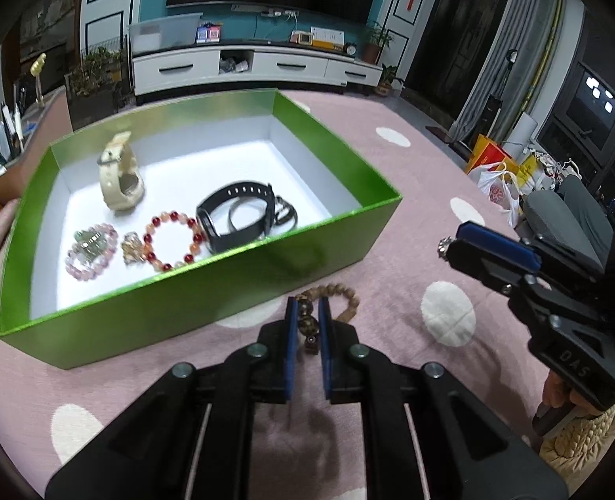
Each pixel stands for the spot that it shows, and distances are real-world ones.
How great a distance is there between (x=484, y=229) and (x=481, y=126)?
7.019 feet

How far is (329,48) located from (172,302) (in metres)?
2.271

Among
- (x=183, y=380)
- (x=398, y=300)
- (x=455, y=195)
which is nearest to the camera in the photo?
(x=183, y=380)

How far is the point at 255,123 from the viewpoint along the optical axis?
262 millimetres

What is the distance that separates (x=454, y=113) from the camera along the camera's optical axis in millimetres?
2016

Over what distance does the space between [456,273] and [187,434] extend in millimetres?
266

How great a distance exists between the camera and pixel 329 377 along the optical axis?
73mm

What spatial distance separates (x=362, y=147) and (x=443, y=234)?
177 millimetres

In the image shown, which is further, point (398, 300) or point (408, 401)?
point (398, 300)

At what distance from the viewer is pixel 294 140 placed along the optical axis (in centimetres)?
24.2

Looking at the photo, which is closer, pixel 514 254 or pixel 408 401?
pixel 408 401

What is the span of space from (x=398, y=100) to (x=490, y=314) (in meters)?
2.780

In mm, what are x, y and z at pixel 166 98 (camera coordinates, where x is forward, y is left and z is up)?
(1237, 986, 1049)

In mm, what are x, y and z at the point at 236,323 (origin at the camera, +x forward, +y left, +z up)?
(156, 48, -51)

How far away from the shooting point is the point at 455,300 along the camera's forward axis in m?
0.206

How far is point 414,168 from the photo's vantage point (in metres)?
0.341

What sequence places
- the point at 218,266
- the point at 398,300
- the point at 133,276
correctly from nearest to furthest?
the point at 218,266 → the point at 133,276 → the point at 398,300

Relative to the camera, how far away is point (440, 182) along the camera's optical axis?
13.29 inches

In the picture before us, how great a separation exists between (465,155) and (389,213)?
2025 mm

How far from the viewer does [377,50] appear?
163.4cm

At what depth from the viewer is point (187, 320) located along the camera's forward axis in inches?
5.05

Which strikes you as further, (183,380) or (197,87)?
(197,87)

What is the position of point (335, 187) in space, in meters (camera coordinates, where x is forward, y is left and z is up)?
(0.212, -0.025, 0.056)
